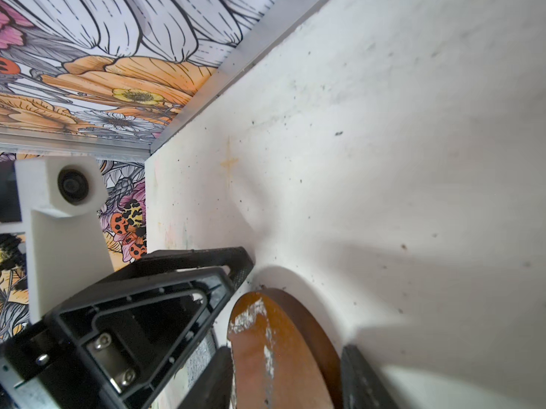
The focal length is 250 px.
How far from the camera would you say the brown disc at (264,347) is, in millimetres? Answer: 127
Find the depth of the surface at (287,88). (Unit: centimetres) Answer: 12.8
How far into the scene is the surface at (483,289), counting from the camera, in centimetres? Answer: 5.8
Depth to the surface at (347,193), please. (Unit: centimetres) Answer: 9.5
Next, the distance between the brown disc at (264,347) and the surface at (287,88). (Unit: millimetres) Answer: 125
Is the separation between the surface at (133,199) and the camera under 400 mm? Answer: no
